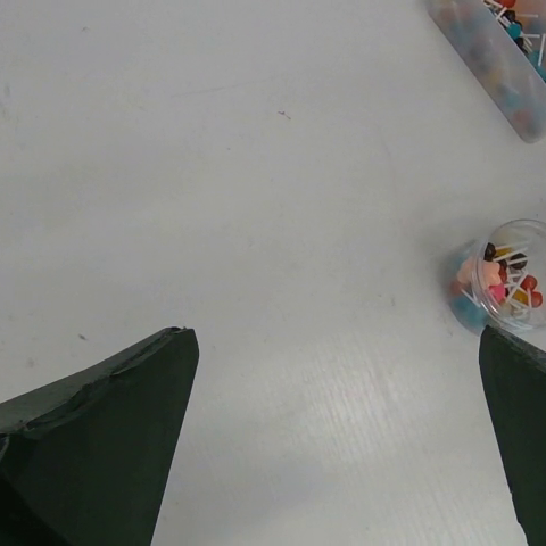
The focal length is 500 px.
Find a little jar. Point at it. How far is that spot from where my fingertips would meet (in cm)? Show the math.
Where the fingertips would meet: at (335, 339), depth ≈ 14.9 cm
Little jar: at (515, 283), depth ≈ 37.5 cm
Forward = object depth − fingertip depth = 37.5 − 14.9 = 22.6 cm
Right of the fingertips ≈ 13.5 cm
Down from the fingertips ≈ -1.4 cm
Total distance = √(forward² + right² + down²) = √(22.6² + 13.5² + (-1.4)²) = 26.4 cm
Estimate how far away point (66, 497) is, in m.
0.081
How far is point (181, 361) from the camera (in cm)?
13.7
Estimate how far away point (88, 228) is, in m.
0.365
